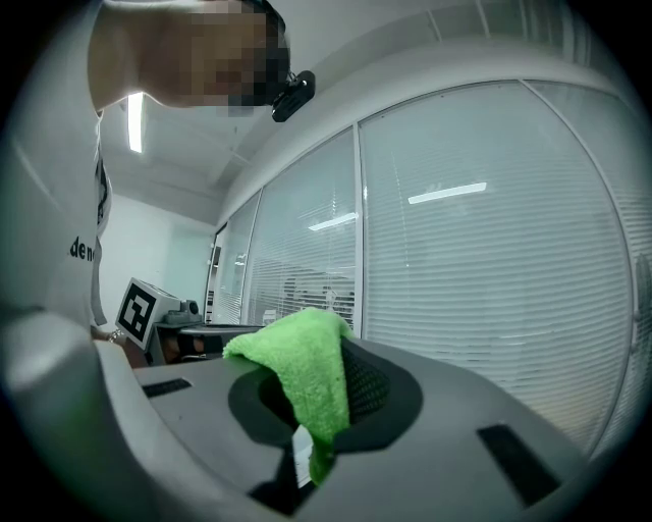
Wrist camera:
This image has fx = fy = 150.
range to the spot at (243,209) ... 1.67m
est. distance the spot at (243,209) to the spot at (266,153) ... 0.78m
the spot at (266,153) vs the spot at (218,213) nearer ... the spot at (266,153)
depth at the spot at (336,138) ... 0.86m
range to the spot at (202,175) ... 2.35m
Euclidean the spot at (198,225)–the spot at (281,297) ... 2.79m
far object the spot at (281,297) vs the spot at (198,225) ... the spot at (198,225)
